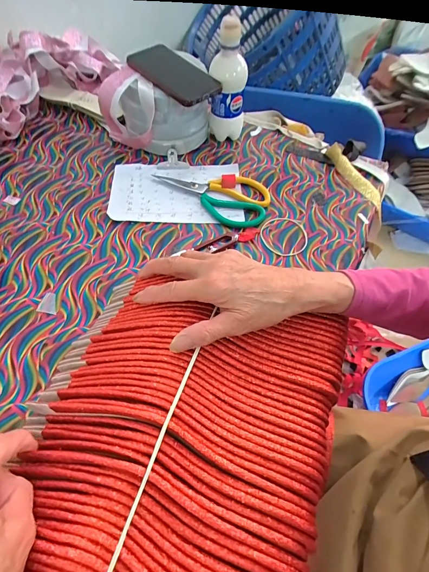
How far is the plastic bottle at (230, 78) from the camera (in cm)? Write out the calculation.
Edges: (228, 14), (228, 138)
True size ≈ 20.5 cm
Apparent size = 138 - 14 = 124 px
Focal length ≈ 300 px
Depth = focal length · true size / apparent size = 300 · 20.5 / 124 = 49.6 cm
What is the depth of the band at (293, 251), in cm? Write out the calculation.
Edges: (259, 237), (307, 237)
True size ≈ 7.3 cm
Apparent size = 307 - 259 = 48 px
Depth = focal length · true size / apparent size = 300 · 7.3 / 48 = 45.6 cm
